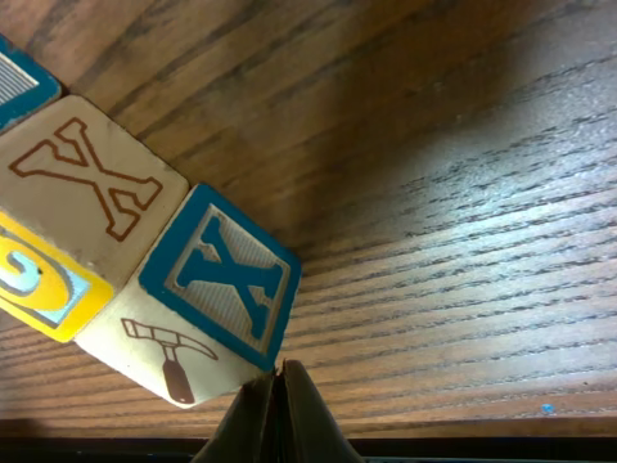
Operator: please estimate depth for point (474,176)
[A] 7.5 centimetres
[B] 5.3 centimetres
Robot: A
Operator: Depth of point (205,317) from the viewer?
[A] 4.6 centimetres
[B] 3.0 centimetres
[C] 7.1 centimetres
Robot: C
Operator: I want to know how far point (442,256) is from the camera.
[A] 4.9 centimetres
[B] 8.8 centimetres
[C] 2.7 centimetres
Robot: B
Operator: More than 10 centimetres between the camera and point (120,414)?
[A] Yes
[B] No
Robot: A
Operator: Which has the larger depth value, point (220,125) or point (41,401)?
[A] point (220,125)
[B] point (41,401)
Robot: B
